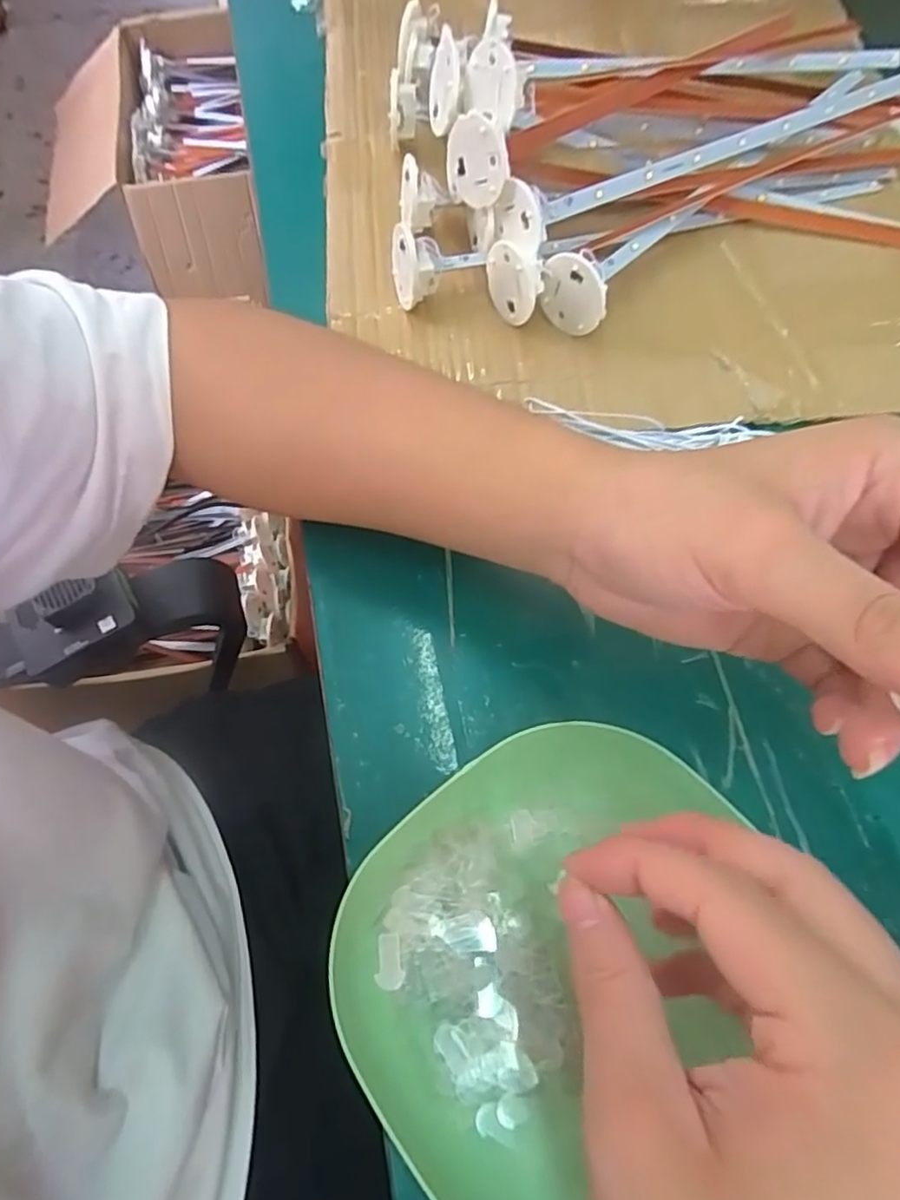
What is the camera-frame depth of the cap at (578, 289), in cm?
32.2
